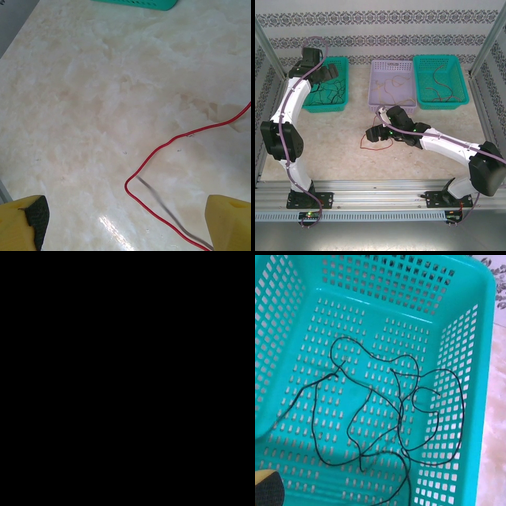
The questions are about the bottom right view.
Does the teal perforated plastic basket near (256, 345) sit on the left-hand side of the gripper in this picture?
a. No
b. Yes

b.

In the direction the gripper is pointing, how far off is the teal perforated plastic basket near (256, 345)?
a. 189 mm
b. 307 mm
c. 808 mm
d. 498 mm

a.

